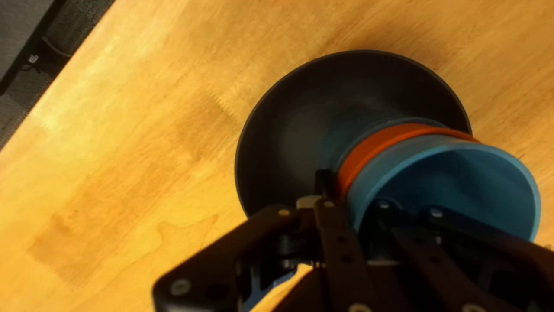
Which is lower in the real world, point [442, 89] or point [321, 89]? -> Point [321, 89]
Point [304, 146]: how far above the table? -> ~2.3 cm
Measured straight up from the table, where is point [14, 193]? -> ~0.0 cm
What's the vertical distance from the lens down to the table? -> ~27.7 cm
